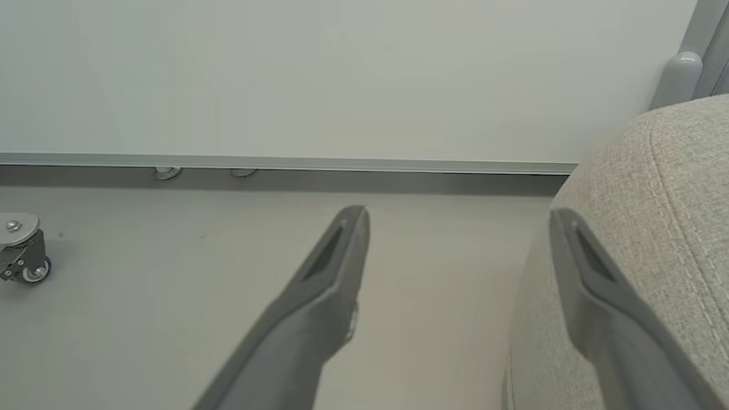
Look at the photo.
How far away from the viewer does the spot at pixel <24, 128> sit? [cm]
61.5 cm
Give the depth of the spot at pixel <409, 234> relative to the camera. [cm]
58.3 cm
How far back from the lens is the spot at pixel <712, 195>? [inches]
6.2 in
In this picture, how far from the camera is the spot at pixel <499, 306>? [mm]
495 mm
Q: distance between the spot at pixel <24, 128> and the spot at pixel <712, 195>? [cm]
72.4 cm
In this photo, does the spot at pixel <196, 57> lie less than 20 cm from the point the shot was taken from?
no
